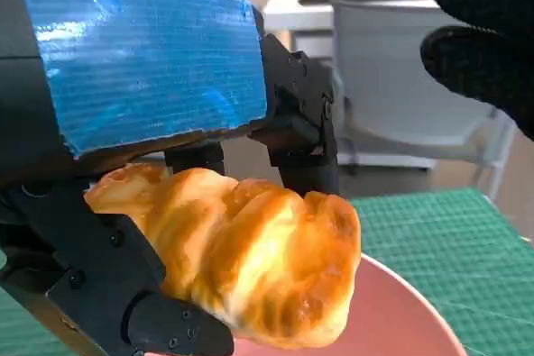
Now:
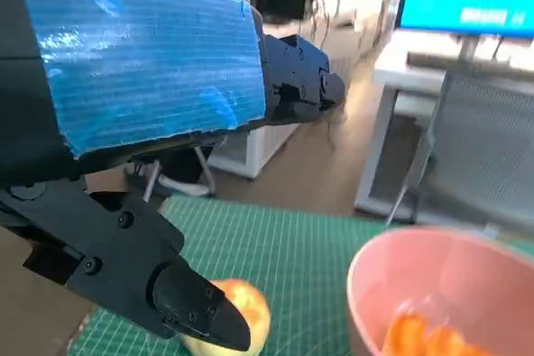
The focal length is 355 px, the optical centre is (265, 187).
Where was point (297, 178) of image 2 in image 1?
[226, 146]
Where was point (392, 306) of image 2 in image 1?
hidden
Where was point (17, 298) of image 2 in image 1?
out of view
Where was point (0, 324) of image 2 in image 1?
out of view
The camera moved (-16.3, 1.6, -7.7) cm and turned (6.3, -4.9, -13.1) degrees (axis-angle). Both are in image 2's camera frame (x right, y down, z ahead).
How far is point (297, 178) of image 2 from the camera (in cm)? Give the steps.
In image 1: (226, 146)
Lens distortion: small
With the camera's turn undone = (226, 146) rotated by (-6.3, 4.9, 13.1) degrees = (262, 181)
Disparity in x = 262 - 297 = -35 px
Pixels from centre = 262 - 265 = -3 px
Depth = (focal length × move right - pixels from centre × move ahead) / disparity = (355 × (-16.3) - (-3) × (-7.7)) / (-35) = (-5786.5 - 23.1) / (-35) = -5809.6 / (-35) = 166.0 cm
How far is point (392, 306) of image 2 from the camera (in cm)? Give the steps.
In image 1: hidden, so can't triangulate
Depth ≈ 33.3 cm
